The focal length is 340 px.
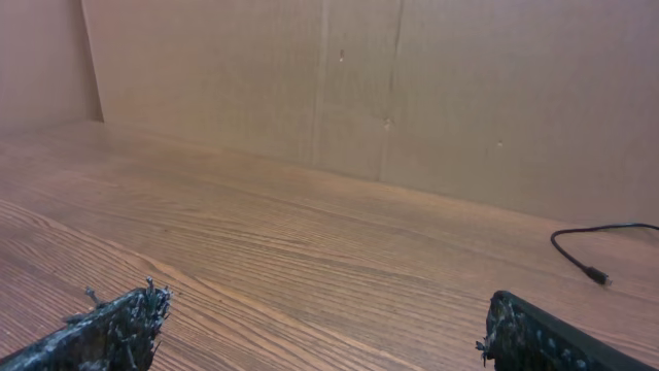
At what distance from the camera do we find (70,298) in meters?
0.344

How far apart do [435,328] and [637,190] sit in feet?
1.351

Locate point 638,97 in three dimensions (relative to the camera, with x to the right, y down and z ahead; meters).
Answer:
(0.431, -0.119, 0.457)

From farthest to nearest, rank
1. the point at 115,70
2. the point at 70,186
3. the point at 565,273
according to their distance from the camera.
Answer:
the point at 115,70
the point at 70,186
the point at 565,273

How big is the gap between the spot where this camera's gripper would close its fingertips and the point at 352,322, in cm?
26.0

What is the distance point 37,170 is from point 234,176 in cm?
37.5

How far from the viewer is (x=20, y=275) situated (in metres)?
0.370

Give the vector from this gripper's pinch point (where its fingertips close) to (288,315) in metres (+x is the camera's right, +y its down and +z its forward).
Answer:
(-0.038, 0.099, 0.242)

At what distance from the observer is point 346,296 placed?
0.365 meters

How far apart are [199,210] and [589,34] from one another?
61.7 centimetres

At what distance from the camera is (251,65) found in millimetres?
691

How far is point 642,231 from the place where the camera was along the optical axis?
19.91 inches

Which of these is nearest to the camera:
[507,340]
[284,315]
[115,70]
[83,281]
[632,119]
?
[507,340]

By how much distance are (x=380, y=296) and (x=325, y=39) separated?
461 mm

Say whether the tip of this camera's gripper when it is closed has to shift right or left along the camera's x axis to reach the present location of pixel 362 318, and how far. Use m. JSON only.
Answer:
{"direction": "right", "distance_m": 0.037}

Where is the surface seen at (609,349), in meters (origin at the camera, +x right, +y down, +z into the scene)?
(0.053, 0.031, 0.062)

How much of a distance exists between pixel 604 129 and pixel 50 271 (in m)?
0.751

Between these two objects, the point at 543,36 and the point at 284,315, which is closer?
the point at 284,315

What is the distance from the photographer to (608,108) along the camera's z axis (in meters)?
0.474

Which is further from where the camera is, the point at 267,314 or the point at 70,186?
the point at 70,186

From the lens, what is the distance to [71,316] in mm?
322

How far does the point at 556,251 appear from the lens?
0.464m

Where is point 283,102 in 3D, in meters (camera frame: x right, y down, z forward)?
(-0.088, -0.167, 0.689)

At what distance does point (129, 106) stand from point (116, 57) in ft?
0.410

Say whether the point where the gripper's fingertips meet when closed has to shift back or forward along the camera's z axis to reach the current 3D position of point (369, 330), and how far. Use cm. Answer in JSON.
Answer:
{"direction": "forward", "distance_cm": 22.9}

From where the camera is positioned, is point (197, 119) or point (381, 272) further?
point (197, 119)

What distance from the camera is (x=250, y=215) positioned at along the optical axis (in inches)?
20.32
